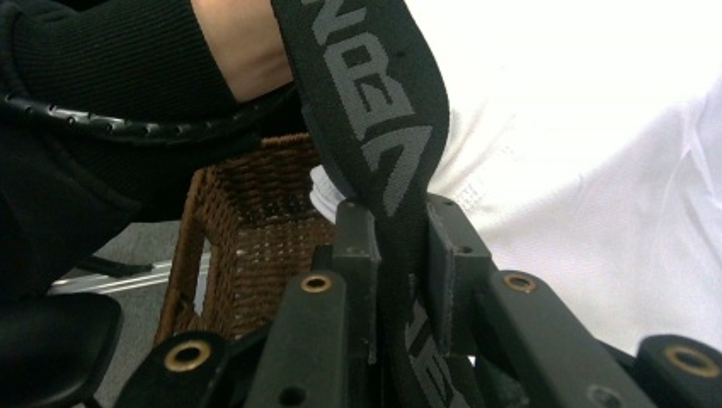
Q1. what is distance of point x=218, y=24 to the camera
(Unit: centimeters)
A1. 15.4

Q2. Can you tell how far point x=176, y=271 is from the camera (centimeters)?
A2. 26.3

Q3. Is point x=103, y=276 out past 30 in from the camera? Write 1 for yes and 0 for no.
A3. 1

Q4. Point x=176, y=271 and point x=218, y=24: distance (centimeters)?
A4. 18.0

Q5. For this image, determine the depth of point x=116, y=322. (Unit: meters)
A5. 0.298

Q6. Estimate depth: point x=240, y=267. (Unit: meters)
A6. 0.401

